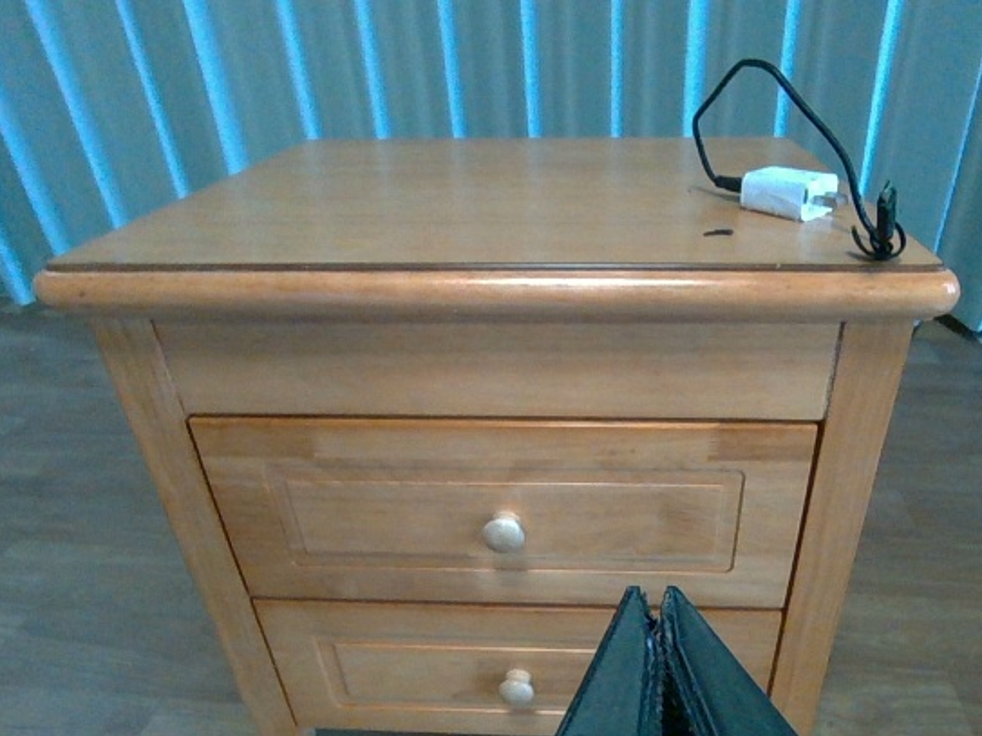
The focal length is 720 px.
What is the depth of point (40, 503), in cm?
101.4
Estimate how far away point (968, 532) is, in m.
0.929
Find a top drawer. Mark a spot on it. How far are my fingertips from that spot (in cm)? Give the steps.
Where the fingertips would meet: pixel (632, 604), depth ≈ 10.0 cm
Top drawer: pixel (243, 369), depth ≈ 40.3 cm
Ahead = object depth − fingertip depth = 40.3 − 10.0 = 30.3 cm
Right of the fingertips ≈ -19.5 cm
Down from the fingertips ≈ -6.4 cm
Distance = √(ahead² + right² + down²) = √(30.3² + (-19.5)² + (-6.4)²) = 36.6 cm
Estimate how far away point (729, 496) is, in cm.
43.3
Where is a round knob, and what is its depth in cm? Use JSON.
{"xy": [505, 534], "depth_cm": 43.5}
